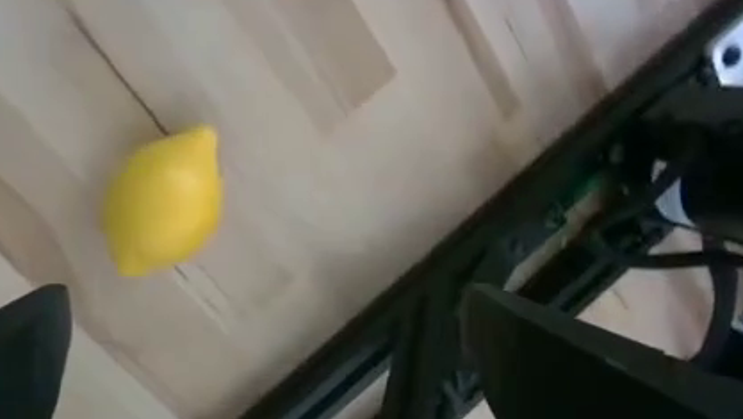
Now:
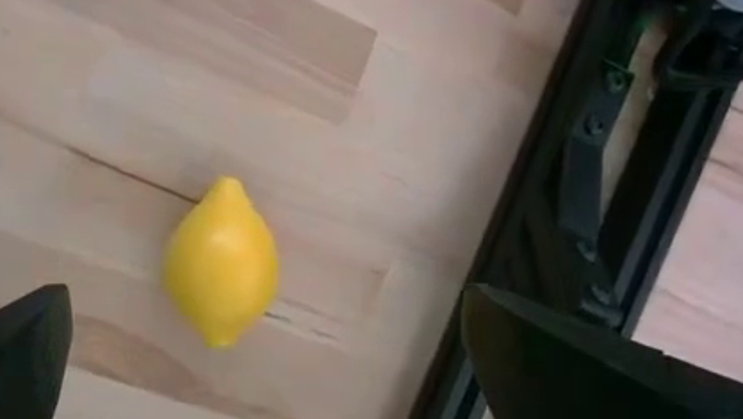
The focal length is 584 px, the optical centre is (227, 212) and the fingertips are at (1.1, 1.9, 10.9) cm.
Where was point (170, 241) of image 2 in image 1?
[128, 157]
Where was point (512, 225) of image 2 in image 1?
[412, 294]
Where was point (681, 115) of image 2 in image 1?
[581, 270]
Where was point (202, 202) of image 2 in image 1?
[173, 137]
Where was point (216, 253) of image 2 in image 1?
[168, 188]
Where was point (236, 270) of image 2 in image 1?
[178, 212]
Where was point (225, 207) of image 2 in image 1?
[193, 152]
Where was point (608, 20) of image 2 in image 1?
[570, 169]
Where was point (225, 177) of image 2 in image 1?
[205, 125]
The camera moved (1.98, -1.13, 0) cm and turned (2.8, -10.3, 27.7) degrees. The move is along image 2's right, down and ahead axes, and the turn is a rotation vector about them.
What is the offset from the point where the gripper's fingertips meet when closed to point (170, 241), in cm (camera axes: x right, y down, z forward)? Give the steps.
Same point in image 1: (128, 157)
Lens distortion: small
Without the rotation = (128, 157) rotated by (-2.8, 10.3, -27.7) degrees = (223, 212)
Disparity in x = 223 - 170 = 53 px
Pixels from centre = 223 - 227 = -4 px
Depth = (focal length × move right - pixels from centre × move ahead) / disparity = (584 × 1.98 - (-4) × 0) / 53 = (1156.32 - 0) / 53 = 1156.32 / 53 = 21.8 cm
Right of the camera = (x - centre x) × depth / focal length = (170 - 227) × 21.8 / 584 = -2.1 cm
Down from the camera = (y - centre y) × depth / focal length = (241 - 212) × 21.8 / 584 = 1.1 cm
From the fingertips = (right, down, depth) - fingertips = (-2.1, 1.1, 21.8) - (1.1, 1.9, 10.9) = (-3.2, -0.8, 10.9) cm
If I closed now, would that point be between the fingertips? no
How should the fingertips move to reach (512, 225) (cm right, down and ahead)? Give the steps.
Same point in image 1: (412, 294)
Lens distortion: small
Without the rotation = (412, 294) rotated by (-2.8, 10.3, -27.7) degrees = (559, 200)
Disparity in x = 559 - 512 = 47 px
Pixels from centre = 559 - 227 = 332 px
Depth = (focal length × move right - pixels from centre × move ahead) / disparity = (584 × 1.98 - 332 × 0) / 47 = (1156.32 - 0) / 47 = 1156.32 / 47 = 24.6 cm
Right of the camera = (x - centre x) × depth / focal length = (512 - 227) × 24.6 / 584 = 12.0 cm
Down from the camera = (y - centre y) × depth / focal length = (225 - 212) × 24.6 / 584 = 0.5 cm
From the fingertips = (right, down, depth) - fingertips = (12.0, 0.5, 24.6) - (1.1, 1.9, 10.9) = (10.9, -1.4, 13.7) cm
If I closed now, would that point be between the fingertips? no
